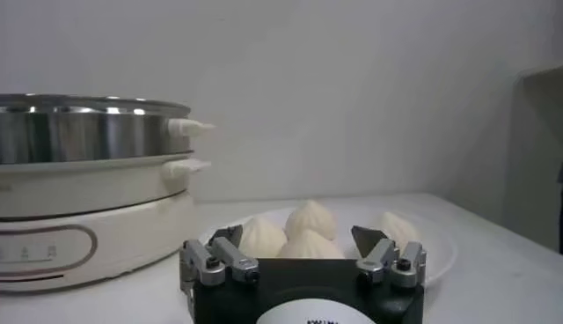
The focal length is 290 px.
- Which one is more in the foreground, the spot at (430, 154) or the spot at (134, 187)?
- The spot at (134, 187)
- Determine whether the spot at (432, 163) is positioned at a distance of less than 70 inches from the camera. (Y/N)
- Y
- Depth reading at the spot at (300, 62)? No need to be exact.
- 28 inches
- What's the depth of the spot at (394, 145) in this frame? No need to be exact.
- 28 inches
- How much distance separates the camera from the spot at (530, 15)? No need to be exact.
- 26 inches
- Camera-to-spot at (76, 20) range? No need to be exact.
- 28 inches
